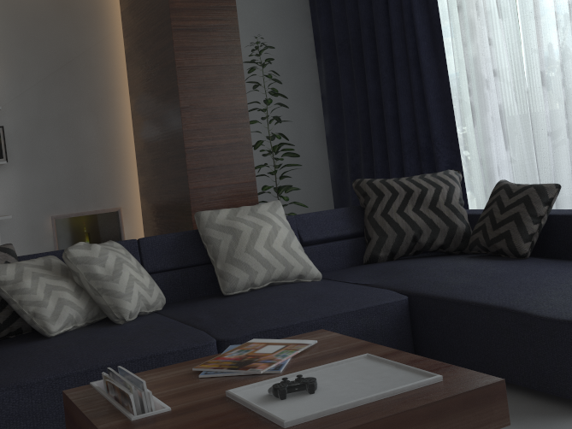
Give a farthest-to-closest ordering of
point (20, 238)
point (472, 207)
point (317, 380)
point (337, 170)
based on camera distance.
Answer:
point (337, 170) → point (20, 238) → point (472, 207) → point (317, 380)

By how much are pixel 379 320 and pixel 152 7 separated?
9.24 ft

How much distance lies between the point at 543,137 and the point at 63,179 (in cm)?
326

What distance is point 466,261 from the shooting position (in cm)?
344

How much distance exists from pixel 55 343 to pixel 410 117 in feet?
10.5

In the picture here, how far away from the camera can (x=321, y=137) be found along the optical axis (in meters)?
6.24

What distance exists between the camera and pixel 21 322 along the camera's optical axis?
307 cm

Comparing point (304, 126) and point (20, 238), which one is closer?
point (20, 238)

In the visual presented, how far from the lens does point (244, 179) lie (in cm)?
478

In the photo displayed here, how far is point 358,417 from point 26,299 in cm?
174

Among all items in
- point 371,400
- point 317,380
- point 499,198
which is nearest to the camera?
point 371,400

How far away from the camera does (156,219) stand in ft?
17.2

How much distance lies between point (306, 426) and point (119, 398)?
21.3 inches

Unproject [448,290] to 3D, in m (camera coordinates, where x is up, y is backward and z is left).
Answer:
(-0.29, -2.98, -0.63)

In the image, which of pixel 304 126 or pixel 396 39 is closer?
pixel 396 39

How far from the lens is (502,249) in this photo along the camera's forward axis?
348cm

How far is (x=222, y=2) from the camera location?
4703 millimetres

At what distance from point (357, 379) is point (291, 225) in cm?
205

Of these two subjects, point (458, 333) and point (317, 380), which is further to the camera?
point (458, 333)

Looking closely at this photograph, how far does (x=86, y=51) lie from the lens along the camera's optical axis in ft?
17.9

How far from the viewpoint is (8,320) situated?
302 centimetres

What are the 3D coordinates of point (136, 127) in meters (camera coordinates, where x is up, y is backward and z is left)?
(0.63, -5.43, 1.08)

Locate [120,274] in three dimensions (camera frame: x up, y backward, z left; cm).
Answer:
(-24, -310, 67)
